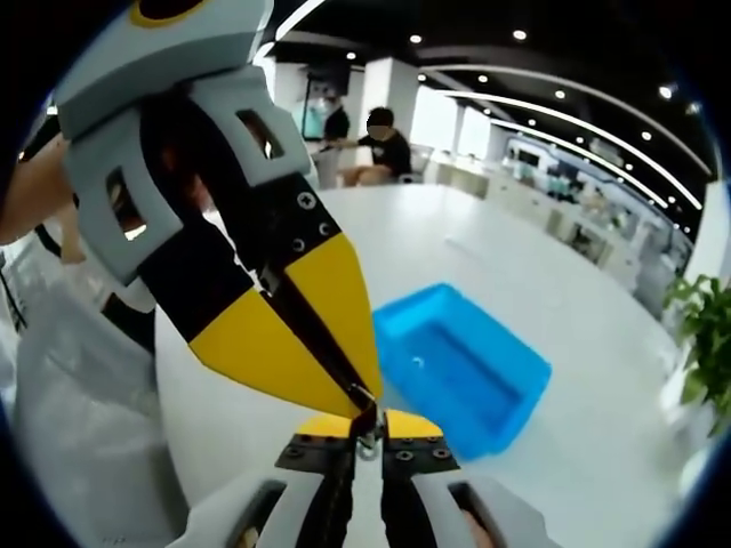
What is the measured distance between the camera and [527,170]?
138.84 inches

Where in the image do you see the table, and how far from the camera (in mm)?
(548, 264), 530 mm

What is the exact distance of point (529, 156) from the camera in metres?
3.613

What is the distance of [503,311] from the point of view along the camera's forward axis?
1.146 feet

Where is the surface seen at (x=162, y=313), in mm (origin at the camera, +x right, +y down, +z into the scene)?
(-302, 33, 259)

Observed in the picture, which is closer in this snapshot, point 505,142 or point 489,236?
point 489,236

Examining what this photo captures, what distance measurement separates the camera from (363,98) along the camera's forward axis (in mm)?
3079

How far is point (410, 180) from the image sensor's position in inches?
66.92

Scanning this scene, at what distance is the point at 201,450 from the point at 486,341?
31.5 centimetres

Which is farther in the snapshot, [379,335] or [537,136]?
[537,136]

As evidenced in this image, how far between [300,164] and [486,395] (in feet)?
0.869

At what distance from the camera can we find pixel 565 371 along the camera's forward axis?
0.251 meters

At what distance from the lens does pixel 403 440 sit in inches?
3.11

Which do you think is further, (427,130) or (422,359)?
(427,130)

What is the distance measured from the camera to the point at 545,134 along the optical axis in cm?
338.1

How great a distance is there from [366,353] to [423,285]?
320 mm

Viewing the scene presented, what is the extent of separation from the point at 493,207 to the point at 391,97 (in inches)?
131.88

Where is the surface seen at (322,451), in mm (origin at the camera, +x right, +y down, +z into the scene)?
(-16, 54, 68)
